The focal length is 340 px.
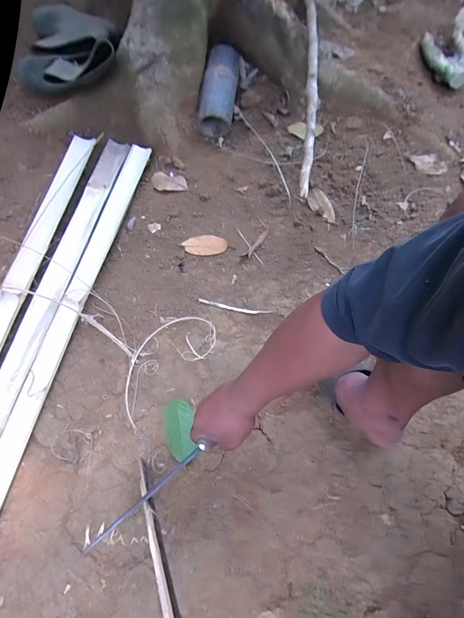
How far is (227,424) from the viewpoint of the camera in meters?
0.485

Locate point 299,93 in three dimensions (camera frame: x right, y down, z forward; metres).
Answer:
(0.193, -0.621, 0.977)

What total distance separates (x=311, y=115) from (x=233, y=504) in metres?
0.824

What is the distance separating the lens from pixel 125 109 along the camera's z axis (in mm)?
941

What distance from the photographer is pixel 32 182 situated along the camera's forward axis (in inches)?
36.29

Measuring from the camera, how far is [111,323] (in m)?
0.764

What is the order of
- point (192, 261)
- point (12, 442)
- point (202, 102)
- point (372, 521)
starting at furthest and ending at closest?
1. point (202, 102)
2. point (192, 261)
3. point (12, 442)
4. point (372, 521)

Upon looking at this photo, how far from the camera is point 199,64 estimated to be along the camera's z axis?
93.7 centimetres

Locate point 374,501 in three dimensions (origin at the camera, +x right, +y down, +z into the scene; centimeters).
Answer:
(25.4, 34.3, 60.5)

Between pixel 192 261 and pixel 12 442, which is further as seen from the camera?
pixel 192 261

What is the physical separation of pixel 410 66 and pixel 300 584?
1.271m

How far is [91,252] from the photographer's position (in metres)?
0.794

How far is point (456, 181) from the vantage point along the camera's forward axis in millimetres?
860

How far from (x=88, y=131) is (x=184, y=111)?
28.9cm

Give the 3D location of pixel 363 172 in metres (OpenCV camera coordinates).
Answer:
(0.349, -0.363, 0.900)

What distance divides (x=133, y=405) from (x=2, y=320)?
343mm

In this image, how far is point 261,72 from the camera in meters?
1.052

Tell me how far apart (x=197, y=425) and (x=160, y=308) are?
1.132 feet

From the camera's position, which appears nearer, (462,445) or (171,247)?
(462,445)

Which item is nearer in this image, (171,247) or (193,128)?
(171,247)

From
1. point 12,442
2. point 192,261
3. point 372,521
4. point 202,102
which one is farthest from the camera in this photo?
point 202,102

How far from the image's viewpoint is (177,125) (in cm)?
94.6

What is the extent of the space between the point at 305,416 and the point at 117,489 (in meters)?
0.383
